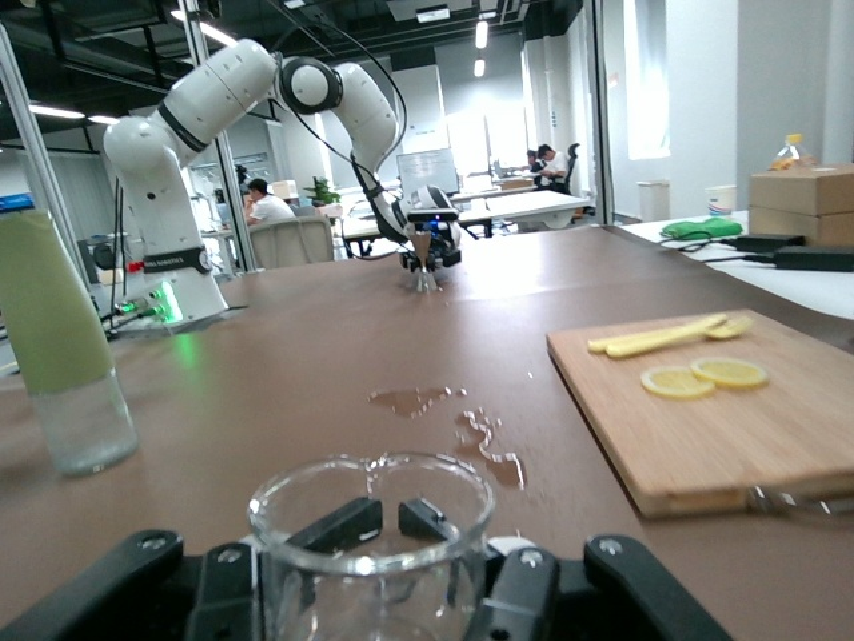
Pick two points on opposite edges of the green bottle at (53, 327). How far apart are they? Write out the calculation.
Physical size: about 23.6 cm
Edges: (12, 212), (104, 468)
Apparent size = sqrt((104 - 12)^2 + (468 - 212)^2) = 272 px
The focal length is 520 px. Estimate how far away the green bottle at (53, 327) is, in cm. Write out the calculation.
Depth = focal length * physical size / apparent size = 520 * 23.6 / 272 = 45.1 cm
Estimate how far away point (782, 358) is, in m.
0.46
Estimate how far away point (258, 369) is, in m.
0.70
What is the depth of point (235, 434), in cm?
50.8
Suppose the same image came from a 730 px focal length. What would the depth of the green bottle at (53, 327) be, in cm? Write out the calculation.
Depth = focal length * physical size / apparent size = 730 * 23.6 / 272 = 63.3 cm
